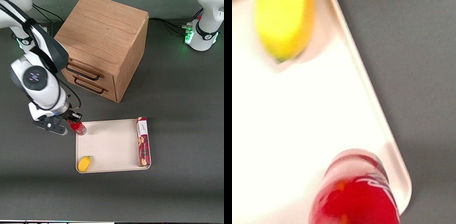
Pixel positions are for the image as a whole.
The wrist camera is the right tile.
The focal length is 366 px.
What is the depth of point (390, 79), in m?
0.34
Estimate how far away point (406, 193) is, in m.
0.35
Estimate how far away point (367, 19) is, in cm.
33.1
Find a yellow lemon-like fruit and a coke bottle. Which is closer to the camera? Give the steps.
Yellow lemon-like fruit: pixel (285, 10), depth: about 30.0 cm
Coke bottle: pixel (354, 214), depth: about 16.2 cm
Comparison: 16.2 < 30.0
Closer to the camera: coke bottle
